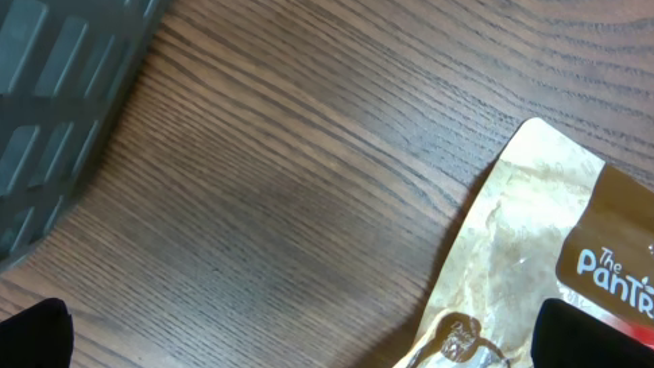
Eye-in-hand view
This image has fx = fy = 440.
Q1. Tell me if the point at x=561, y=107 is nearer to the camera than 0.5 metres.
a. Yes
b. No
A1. a.

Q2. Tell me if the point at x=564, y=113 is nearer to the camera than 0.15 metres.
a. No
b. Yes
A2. a.

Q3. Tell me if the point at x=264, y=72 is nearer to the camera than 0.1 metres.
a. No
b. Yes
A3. a.

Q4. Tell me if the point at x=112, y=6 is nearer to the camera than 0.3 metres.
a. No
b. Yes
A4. b.

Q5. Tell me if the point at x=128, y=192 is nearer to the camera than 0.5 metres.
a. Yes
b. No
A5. a.

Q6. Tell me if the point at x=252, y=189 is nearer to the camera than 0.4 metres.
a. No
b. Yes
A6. b.

